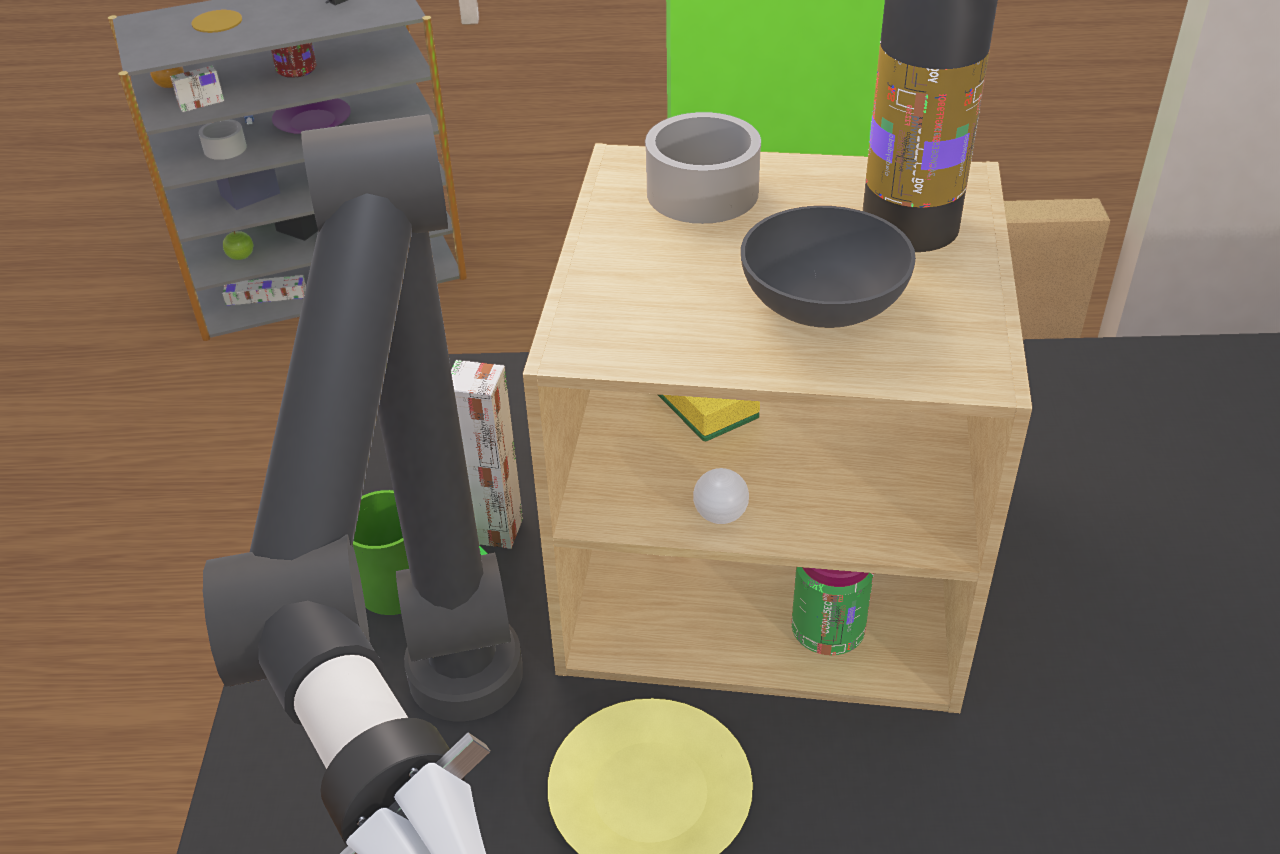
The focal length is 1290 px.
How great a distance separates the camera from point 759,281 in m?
0.888

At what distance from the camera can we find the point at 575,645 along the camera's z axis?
1.121 meters

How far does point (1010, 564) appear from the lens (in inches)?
46.88

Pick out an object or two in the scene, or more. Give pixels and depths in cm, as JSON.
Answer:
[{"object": "plate", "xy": [650, 781], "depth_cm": 102.4}, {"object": "bowl", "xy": [827, 264], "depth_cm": 96.3}]

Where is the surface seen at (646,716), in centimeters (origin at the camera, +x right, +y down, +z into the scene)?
(0.5, 23.8, 106.1)

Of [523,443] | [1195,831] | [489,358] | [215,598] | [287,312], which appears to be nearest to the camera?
[215,598]

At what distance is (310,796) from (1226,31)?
166.1cm

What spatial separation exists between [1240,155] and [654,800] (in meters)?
1.554

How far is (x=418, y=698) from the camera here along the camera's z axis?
107.4 cm

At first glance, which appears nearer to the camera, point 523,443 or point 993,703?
point 993,703

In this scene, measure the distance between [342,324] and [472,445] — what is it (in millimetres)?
371

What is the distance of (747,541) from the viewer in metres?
0.986

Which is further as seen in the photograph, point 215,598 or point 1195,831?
point 1195,831

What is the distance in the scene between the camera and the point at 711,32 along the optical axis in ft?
6.727

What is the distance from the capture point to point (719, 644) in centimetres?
111.8

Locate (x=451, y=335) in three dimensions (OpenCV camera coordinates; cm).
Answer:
(-43.8, -21.2, 300.2)

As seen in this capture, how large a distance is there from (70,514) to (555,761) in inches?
74.90

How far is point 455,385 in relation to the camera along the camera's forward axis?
1102 millimetres
